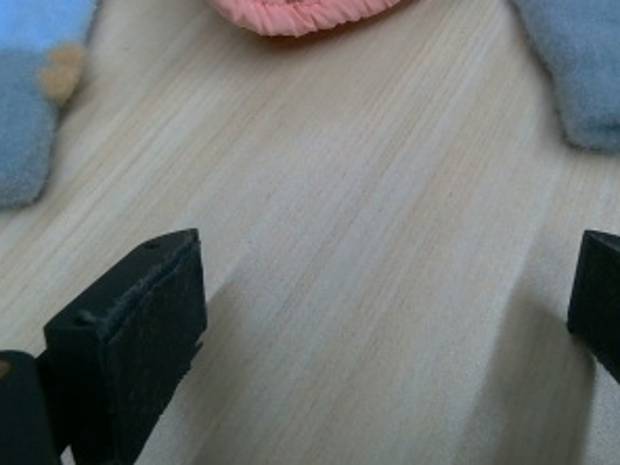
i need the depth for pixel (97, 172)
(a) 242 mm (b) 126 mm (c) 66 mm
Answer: b
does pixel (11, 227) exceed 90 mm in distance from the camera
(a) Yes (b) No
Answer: a
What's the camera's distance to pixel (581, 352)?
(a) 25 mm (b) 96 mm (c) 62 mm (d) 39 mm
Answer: b
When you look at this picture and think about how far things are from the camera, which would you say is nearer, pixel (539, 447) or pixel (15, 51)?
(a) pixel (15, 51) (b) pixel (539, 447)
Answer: b
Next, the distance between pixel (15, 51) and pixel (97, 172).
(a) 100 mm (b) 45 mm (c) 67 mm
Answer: b
